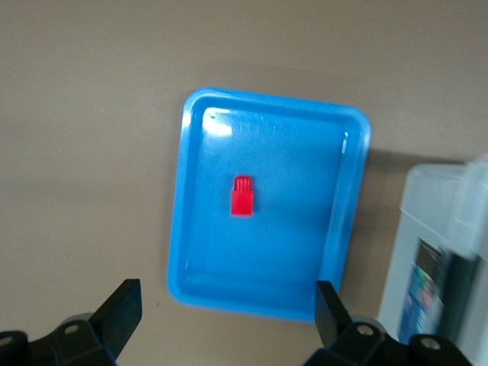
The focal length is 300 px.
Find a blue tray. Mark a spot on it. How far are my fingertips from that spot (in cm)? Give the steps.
Where the fingertips would meet: pixel (227, 298), depth ≈ 16.4 cm
Blue tray: pixel (256, 264), depth ≈ 48.1 cm
Ahead = object depth − fingertip depth = 48.1 − 16.4 = 31.7 cm
Right of the fingertips ≈ 2.7 cm
Down from the fingertips ≈ 6.6 cm
Distance = √(ahead² + right² + down²) = √(31.7² + 2.7² + 6.6²) = 32.5 cm
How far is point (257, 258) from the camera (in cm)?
47.9
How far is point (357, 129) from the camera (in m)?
0.42
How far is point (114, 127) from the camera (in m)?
0.45
